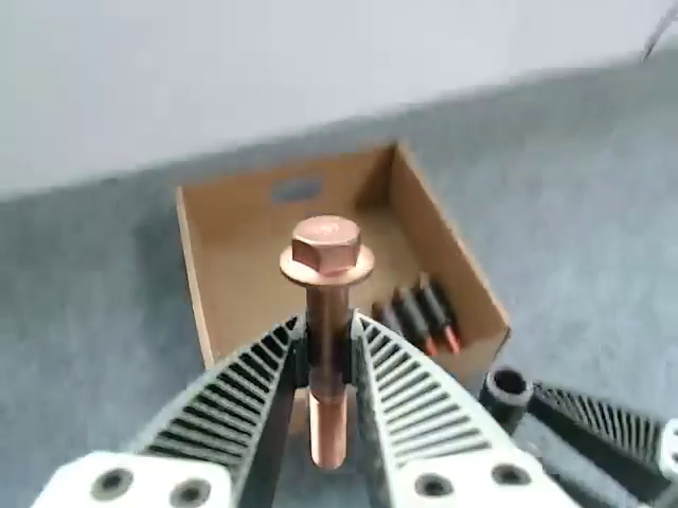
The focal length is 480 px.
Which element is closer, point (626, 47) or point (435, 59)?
point (435, 59)

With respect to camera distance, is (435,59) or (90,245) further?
(435,59)

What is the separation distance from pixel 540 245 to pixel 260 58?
31.0 centimetres

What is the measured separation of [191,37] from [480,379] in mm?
366

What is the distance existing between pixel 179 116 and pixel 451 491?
463 millimetres

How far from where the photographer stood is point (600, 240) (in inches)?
16.90

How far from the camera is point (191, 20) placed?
1.334ft

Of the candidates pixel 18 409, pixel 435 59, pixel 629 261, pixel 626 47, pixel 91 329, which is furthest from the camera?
pixel 626 47

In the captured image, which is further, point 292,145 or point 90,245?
point 292,145

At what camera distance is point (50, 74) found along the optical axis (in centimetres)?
39.7

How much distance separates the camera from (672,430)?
0.580 feet

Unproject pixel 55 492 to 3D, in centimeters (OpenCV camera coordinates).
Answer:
(-4.0, 3.4, 6.8)

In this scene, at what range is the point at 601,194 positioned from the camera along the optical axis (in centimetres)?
46.7

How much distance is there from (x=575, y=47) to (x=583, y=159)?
166mm

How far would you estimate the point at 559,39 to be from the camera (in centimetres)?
55.6

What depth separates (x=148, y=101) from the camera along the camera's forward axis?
44.4cm

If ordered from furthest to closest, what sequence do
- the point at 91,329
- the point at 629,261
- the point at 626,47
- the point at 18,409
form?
the point at 626,47 → the point at 629,261 → the point at 91,329 → the point at 18,409

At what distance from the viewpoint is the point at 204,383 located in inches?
3.91

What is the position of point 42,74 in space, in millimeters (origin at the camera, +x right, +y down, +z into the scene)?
(-243, -147, 394)

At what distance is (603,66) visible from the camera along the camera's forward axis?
2.023ft

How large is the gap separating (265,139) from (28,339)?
289 millimetres

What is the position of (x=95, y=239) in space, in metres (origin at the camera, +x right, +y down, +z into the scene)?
(-0.216, -0.012, 0.428)

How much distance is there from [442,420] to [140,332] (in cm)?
32.9
